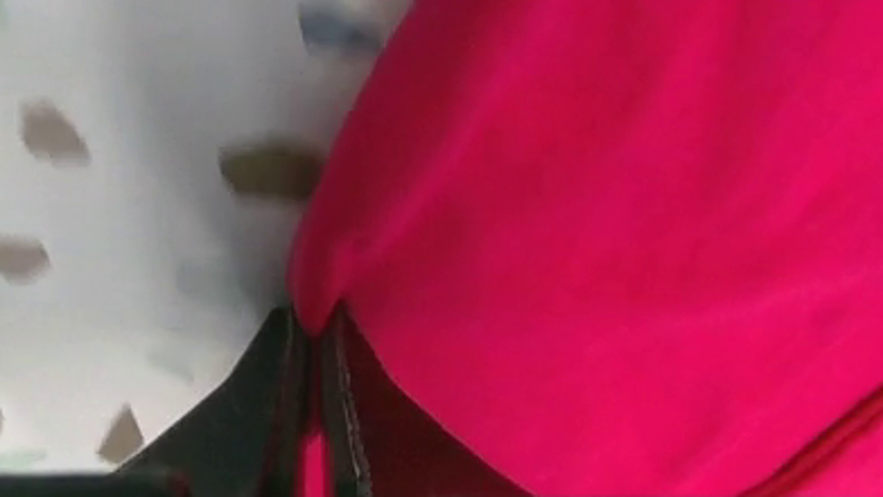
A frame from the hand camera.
TCP lateral offset to the soft matte cloth at (671, 188): 2 inches to the right
